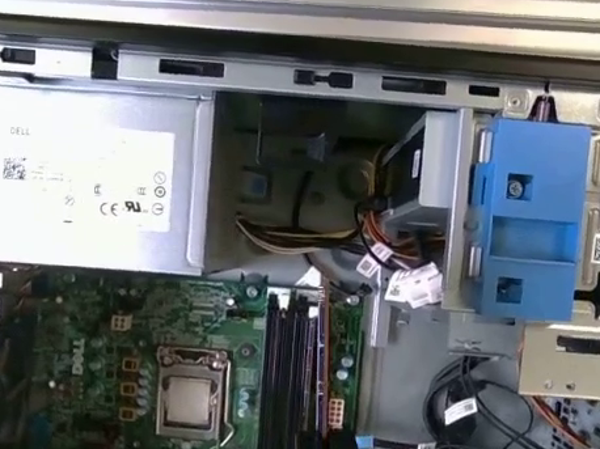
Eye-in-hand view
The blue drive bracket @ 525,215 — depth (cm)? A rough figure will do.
21 centimetres
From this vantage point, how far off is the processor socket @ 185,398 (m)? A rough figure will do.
0.37 metres
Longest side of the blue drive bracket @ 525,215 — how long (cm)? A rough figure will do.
8 centimetres
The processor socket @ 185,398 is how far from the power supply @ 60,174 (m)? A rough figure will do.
0.20 metres
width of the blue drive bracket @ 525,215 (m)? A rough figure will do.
0.04 metres
